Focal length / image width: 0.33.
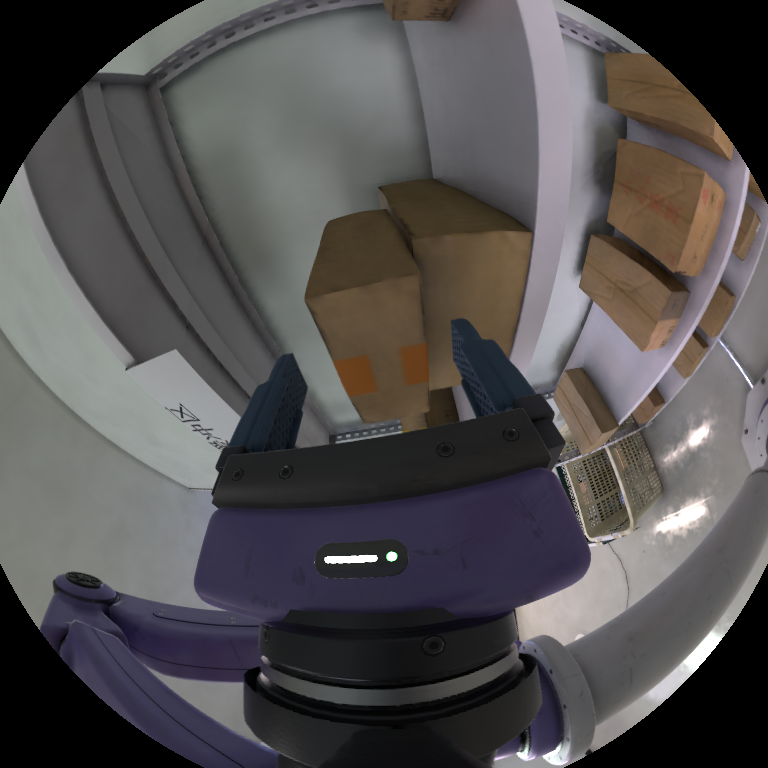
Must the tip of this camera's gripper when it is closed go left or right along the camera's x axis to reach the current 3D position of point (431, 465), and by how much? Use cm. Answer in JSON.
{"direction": "right", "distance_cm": 1.7}

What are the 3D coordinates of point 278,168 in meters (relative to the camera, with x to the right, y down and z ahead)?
(-0.182, -0.372, 0.303)

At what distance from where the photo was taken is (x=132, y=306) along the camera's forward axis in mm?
204

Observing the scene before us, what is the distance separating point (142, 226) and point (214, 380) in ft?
0.941

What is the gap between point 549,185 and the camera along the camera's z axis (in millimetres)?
115

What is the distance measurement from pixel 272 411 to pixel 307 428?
69.4 cm

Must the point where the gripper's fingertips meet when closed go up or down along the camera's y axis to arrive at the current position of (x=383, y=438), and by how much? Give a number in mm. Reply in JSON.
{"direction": "down", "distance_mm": 32}

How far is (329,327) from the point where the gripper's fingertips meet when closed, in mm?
38

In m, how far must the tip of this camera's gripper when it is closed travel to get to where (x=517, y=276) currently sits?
0.140

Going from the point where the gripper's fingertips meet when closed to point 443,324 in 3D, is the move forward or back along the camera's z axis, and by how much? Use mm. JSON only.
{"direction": "forward", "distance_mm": 65}

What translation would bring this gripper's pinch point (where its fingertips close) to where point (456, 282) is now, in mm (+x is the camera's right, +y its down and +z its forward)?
(63, -62, 31)

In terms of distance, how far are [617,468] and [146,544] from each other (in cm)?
272.6

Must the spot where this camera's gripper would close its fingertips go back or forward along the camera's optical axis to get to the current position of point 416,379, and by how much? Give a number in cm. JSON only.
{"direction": "forward", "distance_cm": 6.5}

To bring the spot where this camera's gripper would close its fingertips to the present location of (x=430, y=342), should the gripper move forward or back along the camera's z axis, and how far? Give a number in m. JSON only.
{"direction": "forward", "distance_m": 0.081}

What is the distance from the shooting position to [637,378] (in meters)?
0.427

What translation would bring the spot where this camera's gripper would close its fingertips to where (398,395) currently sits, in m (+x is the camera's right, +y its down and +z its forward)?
(0.019, 0.028, 0.080)

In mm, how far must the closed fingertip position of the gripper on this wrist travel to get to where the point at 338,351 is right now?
41

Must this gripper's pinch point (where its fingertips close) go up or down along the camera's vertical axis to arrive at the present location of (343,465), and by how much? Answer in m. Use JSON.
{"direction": "down", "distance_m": 0.038}

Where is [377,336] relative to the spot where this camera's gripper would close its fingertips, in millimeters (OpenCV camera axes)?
(1, -16, 23)

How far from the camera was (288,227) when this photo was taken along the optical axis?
397 mm
